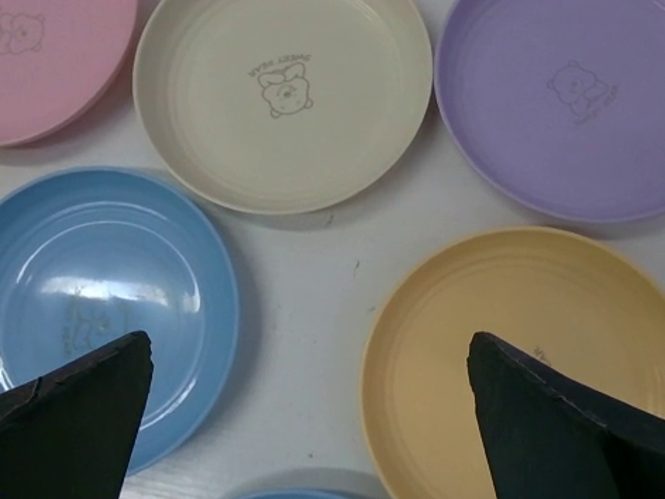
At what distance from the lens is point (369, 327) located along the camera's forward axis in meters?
0.35

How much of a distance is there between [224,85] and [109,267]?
0.485ft

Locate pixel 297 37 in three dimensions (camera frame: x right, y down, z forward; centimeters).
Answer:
(-2.4, -14.9, 39.5)

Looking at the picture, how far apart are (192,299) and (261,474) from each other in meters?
0.12

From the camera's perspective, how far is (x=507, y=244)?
1.131 ft

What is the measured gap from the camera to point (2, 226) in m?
0.36

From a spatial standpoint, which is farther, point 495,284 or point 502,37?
point 502,37

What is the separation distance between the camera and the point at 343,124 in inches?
14.93

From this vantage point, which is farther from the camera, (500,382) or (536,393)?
(500,382)

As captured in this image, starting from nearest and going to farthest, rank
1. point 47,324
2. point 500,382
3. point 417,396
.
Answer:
point 500,382 < point 417,396 < point 47,324

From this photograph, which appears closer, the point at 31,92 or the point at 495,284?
the point at 495,284

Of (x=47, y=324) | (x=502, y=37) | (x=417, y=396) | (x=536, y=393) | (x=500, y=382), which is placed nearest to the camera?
(x=536, y=393)

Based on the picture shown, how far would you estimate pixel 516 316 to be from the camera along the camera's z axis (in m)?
0.35

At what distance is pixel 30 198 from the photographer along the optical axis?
363 millimetres

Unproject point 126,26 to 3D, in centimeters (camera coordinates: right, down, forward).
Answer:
(-14.4, -15.6, 39.1)

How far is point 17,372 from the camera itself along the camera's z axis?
0.35 metres

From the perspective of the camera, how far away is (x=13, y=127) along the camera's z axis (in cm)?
39.0

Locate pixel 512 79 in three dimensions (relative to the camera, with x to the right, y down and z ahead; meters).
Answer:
(0.122, -0.115, 0.381)

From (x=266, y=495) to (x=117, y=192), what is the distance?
0.21 m

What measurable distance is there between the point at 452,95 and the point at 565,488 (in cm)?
32.5

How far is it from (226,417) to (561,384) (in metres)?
0.28

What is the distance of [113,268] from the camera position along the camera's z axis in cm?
36.7

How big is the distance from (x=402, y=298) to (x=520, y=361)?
22.3cm
